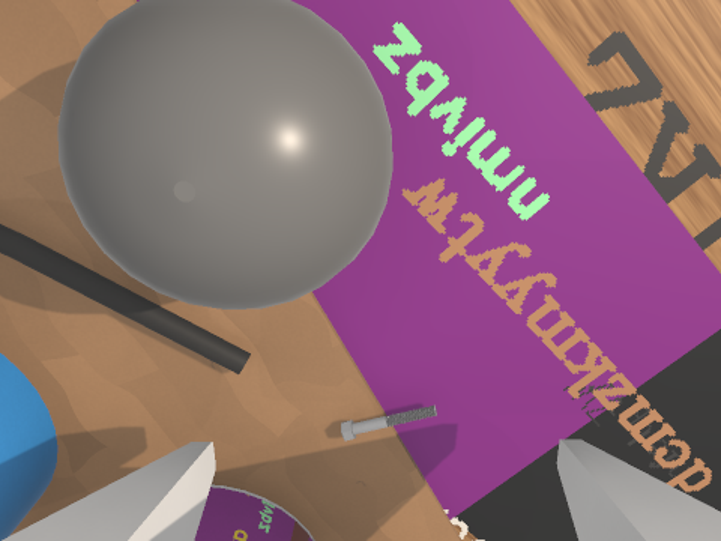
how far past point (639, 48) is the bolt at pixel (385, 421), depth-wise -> around 3.2cm
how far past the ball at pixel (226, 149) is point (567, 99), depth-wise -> around 4.6cm
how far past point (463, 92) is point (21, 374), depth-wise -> around 3.0cm
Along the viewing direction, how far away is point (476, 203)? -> around 12.8cm
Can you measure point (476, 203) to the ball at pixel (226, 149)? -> around 7.1cm
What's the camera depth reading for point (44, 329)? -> around 14.5cm
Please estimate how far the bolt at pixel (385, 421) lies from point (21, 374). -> around 9.4cm
